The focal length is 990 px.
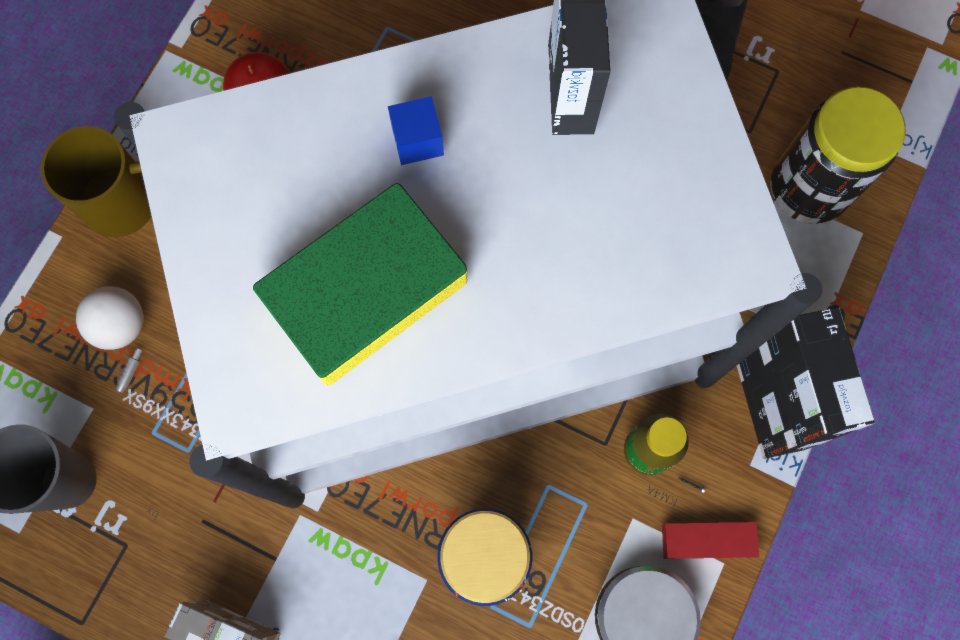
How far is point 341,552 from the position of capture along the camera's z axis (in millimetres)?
868

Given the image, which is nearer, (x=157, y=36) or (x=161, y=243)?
(x=161, y=243)

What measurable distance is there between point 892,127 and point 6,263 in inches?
59.87

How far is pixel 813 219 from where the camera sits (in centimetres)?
92.6

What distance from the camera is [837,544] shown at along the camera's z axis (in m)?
1.651

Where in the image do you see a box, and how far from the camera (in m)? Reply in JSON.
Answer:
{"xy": [805, 385], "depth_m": 0.747}

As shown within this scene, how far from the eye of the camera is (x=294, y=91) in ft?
2.159

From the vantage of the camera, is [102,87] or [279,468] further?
[102,87]

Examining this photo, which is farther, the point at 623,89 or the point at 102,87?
the point at 102,87

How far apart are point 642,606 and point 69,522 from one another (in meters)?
0.502

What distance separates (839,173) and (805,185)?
0.049 metres

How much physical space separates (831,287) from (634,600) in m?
0.346

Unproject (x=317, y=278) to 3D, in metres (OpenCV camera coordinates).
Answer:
(-0.097, -0.025, 0.594)

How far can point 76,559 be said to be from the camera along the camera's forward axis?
86.6 centimetres

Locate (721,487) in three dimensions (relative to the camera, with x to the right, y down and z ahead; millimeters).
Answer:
(214, 149, 882)

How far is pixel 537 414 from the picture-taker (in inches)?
34.74

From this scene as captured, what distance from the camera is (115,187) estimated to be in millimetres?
860

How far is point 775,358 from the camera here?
0.801m
